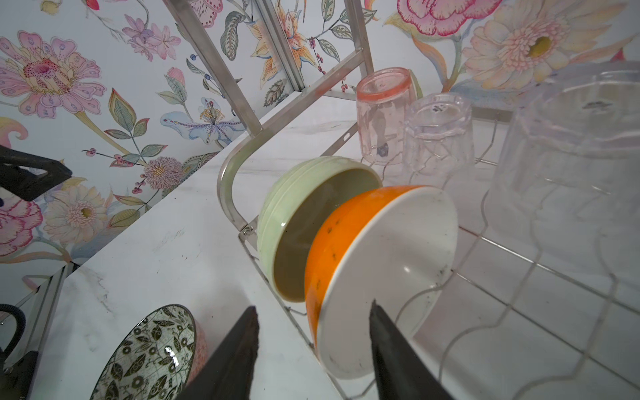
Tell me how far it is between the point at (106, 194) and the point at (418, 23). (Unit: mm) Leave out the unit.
738
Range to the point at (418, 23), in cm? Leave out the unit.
35.5
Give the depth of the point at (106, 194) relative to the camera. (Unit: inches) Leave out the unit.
21.3
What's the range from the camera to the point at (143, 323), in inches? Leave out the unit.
10.0
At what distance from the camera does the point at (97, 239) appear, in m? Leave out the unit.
0.561
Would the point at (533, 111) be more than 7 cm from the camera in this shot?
Yes
